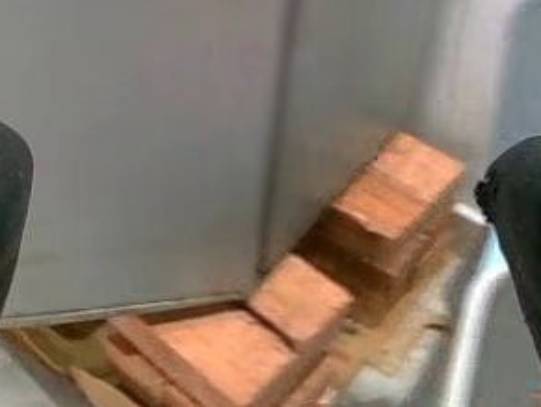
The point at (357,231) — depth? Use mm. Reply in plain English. 944 millimetres.
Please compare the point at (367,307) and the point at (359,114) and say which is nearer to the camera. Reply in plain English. Closer: the point at (359,114)
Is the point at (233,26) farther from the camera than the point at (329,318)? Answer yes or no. No.
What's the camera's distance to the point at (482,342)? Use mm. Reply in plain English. Estimated at 537 millimetres.
